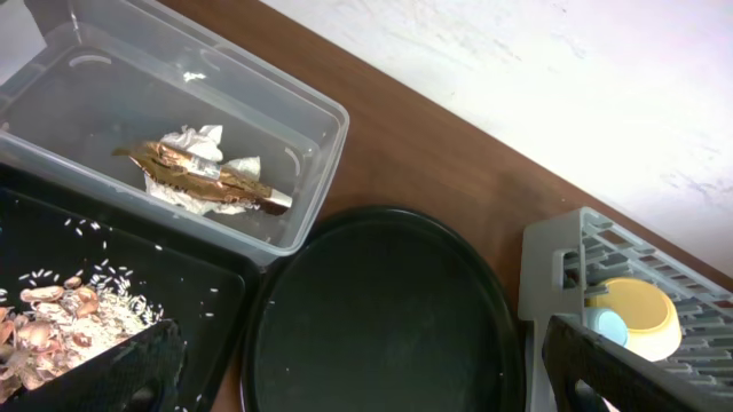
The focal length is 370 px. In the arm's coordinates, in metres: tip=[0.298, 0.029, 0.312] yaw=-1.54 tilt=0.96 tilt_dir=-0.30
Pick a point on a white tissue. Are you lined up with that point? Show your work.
White tissue: pixel (199, 142)
Spot straight below the gripper: (229, 365)
Gap right in the image ≈ -0.067 m
Gap up in the image ≈ 0.210 m
Image right, in the arm's axes = (cos(yaw), sin(yaw)) = (cos(-1.54), sin(-1.54)) = (0.031, -1.000)
Image up, in the arm's axes = (-sin(yaw), cos(yaw)) = (1.000, 0.031)
Move = gap right × image right + gap up × image up = -0.067 × (0.031, -1.000) + 0.210 × (1.000, 0.031) = (0.208, 0.074) m
New position = tip + move = (0.298, 0.029) + (0.208, 0.074) = (0.506, 0.103) m
Distance to move = √(0.208² + 0.074²) = 0.221 m
Lined up (within 0.02 m)? 0.221 ≥ 0.02, so no
